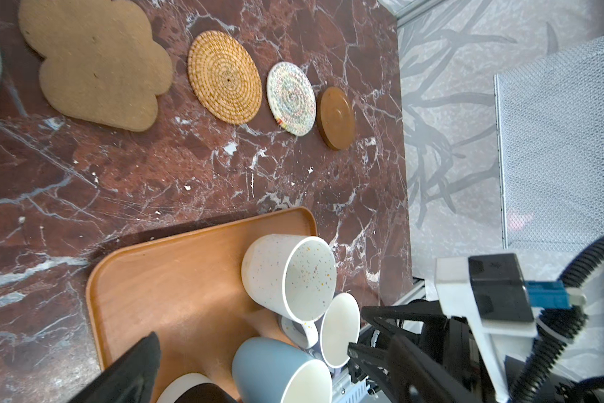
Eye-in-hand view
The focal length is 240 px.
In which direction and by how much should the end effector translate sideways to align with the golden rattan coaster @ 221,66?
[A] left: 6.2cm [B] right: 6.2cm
A
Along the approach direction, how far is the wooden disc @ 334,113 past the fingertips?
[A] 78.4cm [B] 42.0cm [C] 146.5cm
B
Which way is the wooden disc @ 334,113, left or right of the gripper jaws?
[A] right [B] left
A
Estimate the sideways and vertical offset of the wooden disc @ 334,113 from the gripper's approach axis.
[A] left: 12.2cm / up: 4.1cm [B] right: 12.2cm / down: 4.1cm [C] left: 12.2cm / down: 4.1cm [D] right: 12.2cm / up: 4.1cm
D
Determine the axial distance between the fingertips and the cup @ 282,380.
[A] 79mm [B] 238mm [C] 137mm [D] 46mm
A
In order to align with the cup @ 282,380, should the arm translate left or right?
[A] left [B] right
B
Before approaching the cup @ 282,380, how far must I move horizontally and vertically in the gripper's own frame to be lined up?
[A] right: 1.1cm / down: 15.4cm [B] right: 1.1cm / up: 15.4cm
A
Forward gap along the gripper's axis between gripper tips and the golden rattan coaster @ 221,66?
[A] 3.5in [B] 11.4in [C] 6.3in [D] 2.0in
B
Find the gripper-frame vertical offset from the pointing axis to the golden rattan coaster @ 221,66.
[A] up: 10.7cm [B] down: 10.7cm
A
